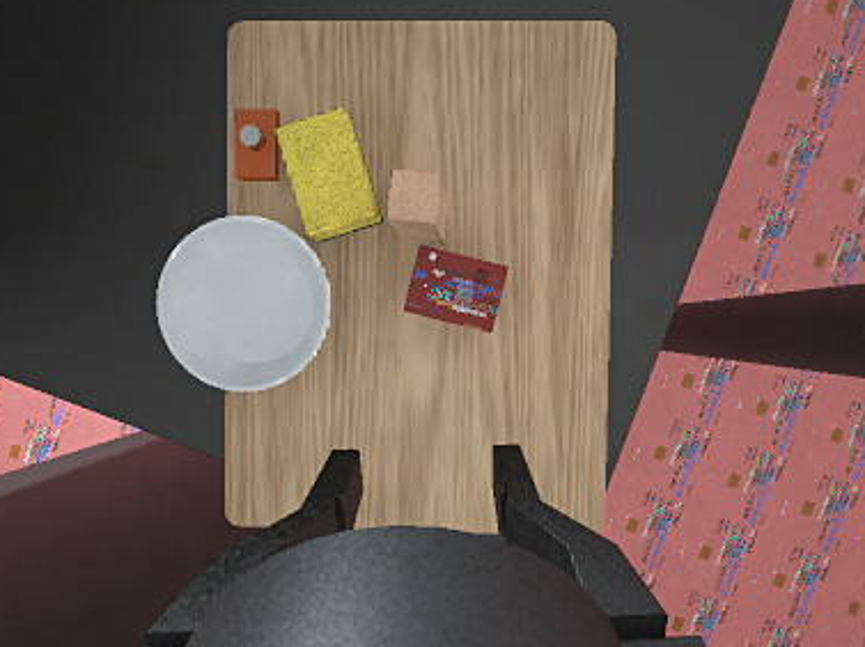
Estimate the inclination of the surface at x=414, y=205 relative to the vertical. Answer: 90°
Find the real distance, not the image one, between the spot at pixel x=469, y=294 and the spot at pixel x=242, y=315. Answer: 204 millimetres
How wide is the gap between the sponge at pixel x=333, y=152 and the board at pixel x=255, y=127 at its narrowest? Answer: 10 millimetres
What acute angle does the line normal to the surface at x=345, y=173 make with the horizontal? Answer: 90°
